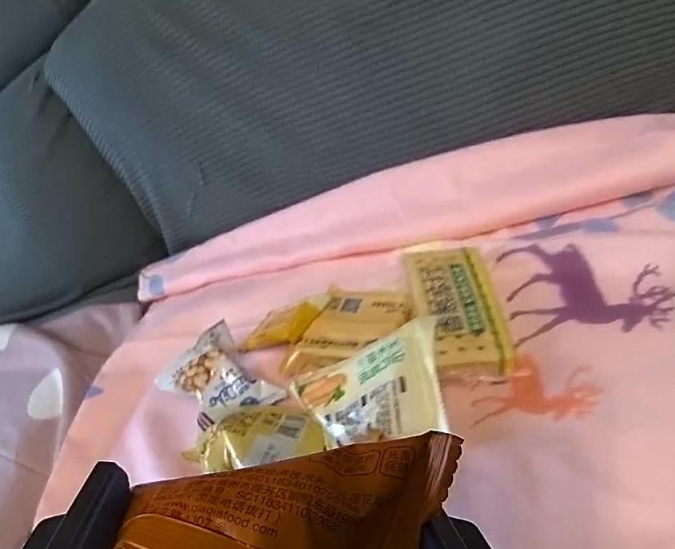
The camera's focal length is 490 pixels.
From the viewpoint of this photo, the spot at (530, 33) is 32.8 centimeters away.
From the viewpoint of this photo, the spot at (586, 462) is 20.5 centimeters away.
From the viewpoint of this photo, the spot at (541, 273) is 30.5 centimeters away.
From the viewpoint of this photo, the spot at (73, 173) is 50.3 centimeters away.
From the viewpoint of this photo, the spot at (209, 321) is 41.6 centimeters away.
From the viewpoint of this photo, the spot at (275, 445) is 26.0 centimeters away.
